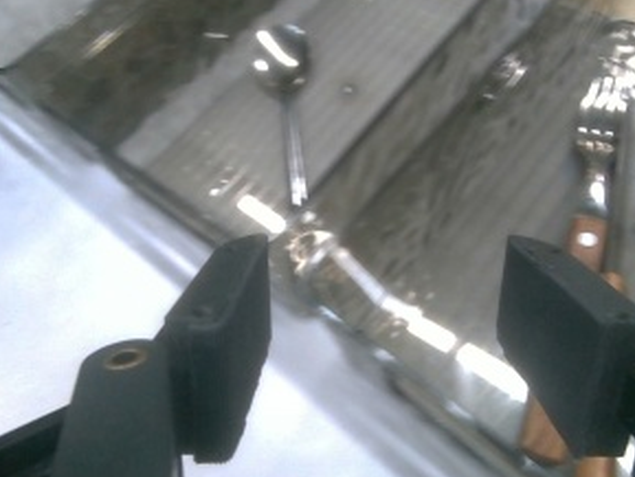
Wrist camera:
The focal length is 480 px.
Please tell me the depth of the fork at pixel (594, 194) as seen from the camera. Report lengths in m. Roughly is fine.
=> 0.22 m
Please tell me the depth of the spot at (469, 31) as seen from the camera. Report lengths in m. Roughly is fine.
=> 0.20 m
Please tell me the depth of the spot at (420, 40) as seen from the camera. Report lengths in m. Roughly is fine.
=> 0.30 m
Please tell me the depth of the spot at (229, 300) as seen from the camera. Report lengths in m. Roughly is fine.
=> 0.08 m
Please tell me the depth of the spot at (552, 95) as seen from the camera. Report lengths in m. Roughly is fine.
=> 0.26 m
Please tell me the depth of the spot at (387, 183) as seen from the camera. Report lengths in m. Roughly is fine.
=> 0.20 m
